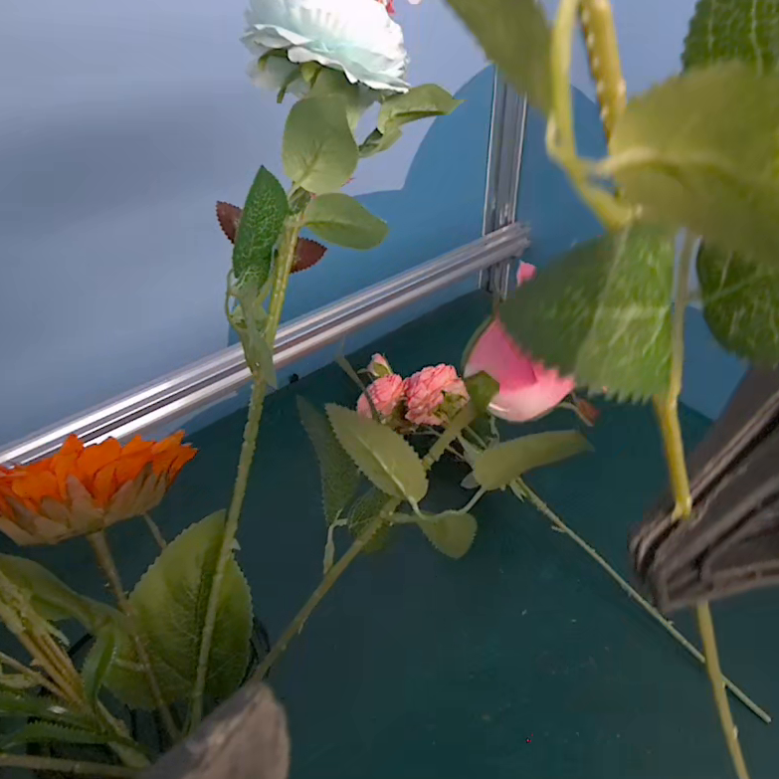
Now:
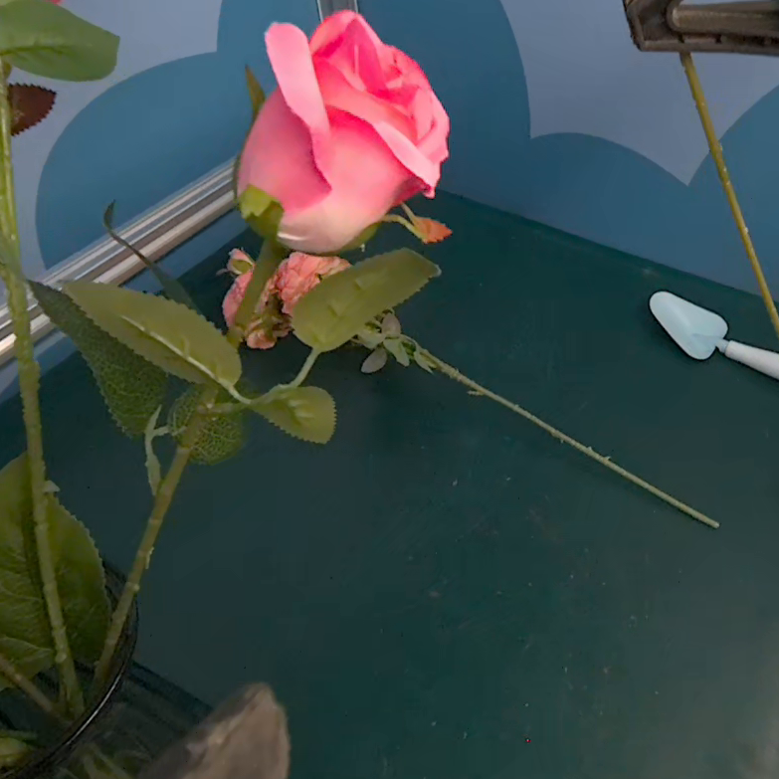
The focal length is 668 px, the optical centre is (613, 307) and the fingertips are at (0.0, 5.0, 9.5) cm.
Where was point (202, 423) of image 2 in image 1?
[379, 525]
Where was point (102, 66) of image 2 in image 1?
[371, 241]
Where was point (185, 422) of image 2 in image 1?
[361, 519]
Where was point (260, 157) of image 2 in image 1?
[493, 354]
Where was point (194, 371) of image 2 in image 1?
[391, 485]
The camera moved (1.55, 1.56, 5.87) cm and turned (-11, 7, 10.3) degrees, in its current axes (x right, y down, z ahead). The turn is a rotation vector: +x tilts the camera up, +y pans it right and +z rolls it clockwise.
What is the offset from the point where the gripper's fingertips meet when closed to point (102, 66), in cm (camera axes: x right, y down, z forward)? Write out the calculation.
In image 1: (371, 241)
Lens distortion: small
Without the rotation = (371, 241) rotated by (11, -7, -10.3) degrees = (243, 157)
Disparity in x = 243 − 102 = 141 px
Pixels from centre = 243 − 613 = -370 px
Depth = (focal length × move right − pixels from centre × move ahead) ÷ disparity = (668 × 1.55 − (-370) × 5.87) ÷ 141 = (1035.4 − (-2171.9)) ÷ 141 = 3207.3 ÷ 141 = 22.7 cm
Right of the camera ≈ -17.3 cm
Down from the camera ≈ -7.8 cm
Offset = (right, down, depth) − fingertips = (-17.3, -7.8, 22.7) − (0.0, 5.0, 9.5) = (-17.3, -12.8, 13.2) cm
Between the fingers? no
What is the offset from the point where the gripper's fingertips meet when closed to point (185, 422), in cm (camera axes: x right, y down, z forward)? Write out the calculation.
In image 1: (361, 519)
Lens distortion: small
Without the rotation = (361, 519) rotated by (11, -7, -10.3) degrees = (310, 440)
Disparity in x = 310 − 185 = 125 px
Pixels from centre = 310 − 613 = -303 px
Depth = (focal length × move right − pixels from centre × move ahead) ÷ disparity = (668 × 1.55 − (-303) × 5.87) ÷ 125 = (1035.4 − (-1778.61)) ÷ 125 = 2814.01 ÷ 125 = 22.5 cm
Right of the camera ≈ -14.4 cm
Down from the camera ≈ 3.6 cm
Offset = (right, down, depth) − fingertips = (-14.4, 3.6, 22.5) − (0.0, 5.0, 9.5) = (-14.4, -1.4, 13.0) cm
Between the fingers? no
